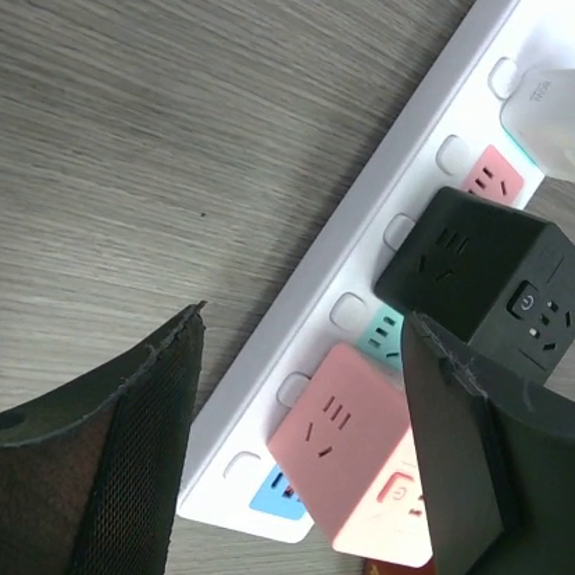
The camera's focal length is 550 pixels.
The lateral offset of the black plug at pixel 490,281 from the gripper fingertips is 0.067 m to the right.
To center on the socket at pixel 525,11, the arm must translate right.
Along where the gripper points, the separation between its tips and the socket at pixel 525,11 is 0.148 m.
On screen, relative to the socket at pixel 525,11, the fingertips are lower.
